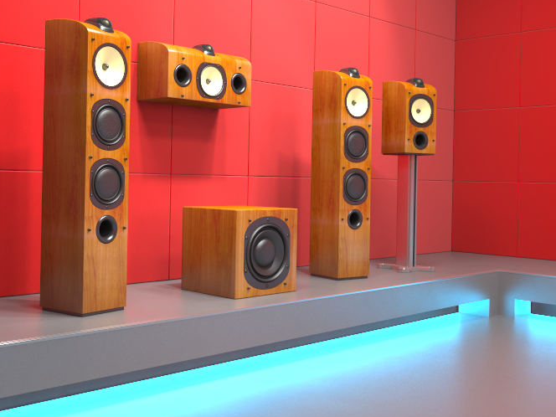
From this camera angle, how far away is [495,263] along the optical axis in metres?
4.55

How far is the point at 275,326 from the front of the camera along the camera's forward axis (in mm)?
2913

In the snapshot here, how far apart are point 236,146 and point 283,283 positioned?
0.91 m

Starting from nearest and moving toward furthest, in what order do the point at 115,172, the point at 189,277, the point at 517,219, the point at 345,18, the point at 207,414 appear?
the point at 207,414 → the point at 115,172 → the point at 189,277 → the point at 345,18 → the point at 517,219

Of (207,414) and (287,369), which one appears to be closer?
(207,414)

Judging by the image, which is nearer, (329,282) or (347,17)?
(329,282)

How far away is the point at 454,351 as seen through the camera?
327cm

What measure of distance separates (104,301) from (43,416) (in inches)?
18.7

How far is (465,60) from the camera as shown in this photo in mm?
5195

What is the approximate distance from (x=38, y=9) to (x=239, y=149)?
1.23m

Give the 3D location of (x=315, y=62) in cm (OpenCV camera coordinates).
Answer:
(21, -83, 419)

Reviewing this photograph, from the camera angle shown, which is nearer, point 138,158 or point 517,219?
point 138,158

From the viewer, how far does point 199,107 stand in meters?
3.61

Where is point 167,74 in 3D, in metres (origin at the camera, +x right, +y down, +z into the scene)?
(-0.47, -0.58, 3.18)

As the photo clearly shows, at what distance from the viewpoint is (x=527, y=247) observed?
16.1 feet

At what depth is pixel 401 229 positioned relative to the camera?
4122 millimetres

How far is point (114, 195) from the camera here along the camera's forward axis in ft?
8.70

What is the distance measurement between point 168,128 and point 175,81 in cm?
33

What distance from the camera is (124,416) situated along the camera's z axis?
90.6 inches

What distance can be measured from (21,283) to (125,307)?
52 cm

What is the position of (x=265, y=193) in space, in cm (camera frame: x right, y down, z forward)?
(-7, -8, 395)

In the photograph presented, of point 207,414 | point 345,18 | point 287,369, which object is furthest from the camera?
point 345,18

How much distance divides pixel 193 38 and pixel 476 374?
6.55 feet
